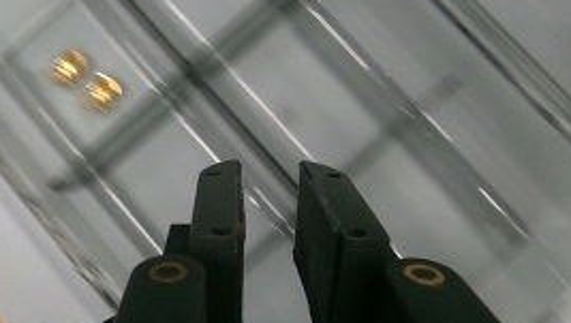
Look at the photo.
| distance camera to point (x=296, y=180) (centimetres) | 17 |
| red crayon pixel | no red crayon in view |
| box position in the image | (x=204, y=56) |
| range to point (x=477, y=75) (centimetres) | 18 |
